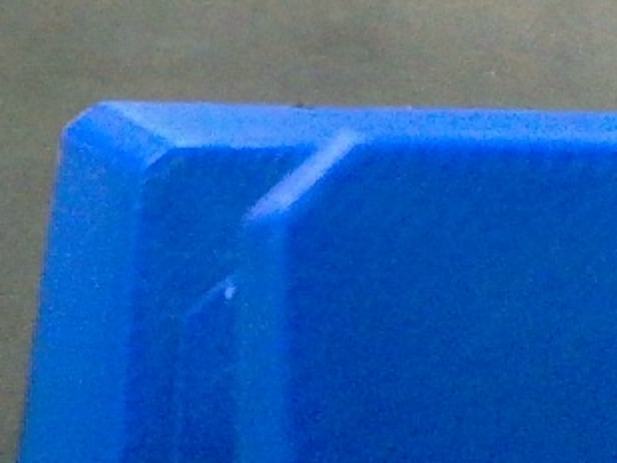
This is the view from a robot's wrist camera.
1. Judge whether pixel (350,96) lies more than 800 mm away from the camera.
no
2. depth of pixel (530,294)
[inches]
2.4 in
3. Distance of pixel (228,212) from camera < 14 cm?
yes
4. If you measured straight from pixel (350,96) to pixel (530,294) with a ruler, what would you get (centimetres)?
57.8 cm
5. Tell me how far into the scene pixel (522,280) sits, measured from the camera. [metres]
0.061 m
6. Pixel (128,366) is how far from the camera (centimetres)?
6.8 cm
